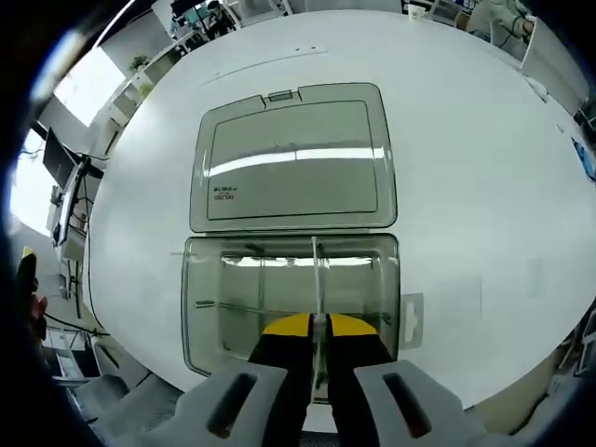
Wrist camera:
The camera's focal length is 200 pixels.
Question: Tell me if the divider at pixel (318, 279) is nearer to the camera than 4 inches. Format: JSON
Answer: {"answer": false}

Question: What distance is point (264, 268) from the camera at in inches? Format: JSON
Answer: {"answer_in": 7}

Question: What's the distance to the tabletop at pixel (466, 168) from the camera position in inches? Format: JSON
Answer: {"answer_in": 6}

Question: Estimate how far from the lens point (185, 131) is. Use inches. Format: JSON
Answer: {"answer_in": 10}

